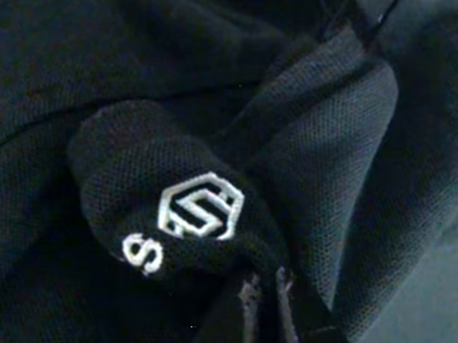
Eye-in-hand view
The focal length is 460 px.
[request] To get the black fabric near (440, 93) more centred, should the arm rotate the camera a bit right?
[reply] yes
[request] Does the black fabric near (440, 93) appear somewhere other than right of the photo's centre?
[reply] no
